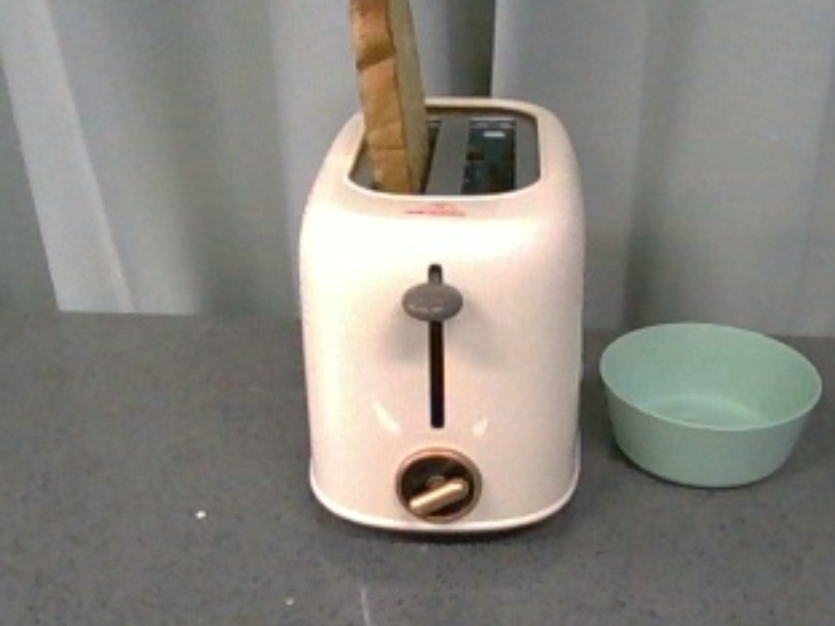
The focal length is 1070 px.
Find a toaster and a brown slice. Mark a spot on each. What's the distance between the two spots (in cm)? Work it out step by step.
Toaster: at (437, 292), depth ≈ 43.2 cm
Brown slice: at (384, 44), depth ≈ 47.6 cm
Gap across the image ≈ 12.1 cm
Depth gap = 47.6 − 43.2 = 4.4 cm
Total distance = √(gap across the image² + depth gap²) = √(12.1² + 4.4²) = 12.9 cm
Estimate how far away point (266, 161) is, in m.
0.705
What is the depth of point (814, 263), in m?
0.711
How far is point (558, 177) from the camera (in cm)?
49.0
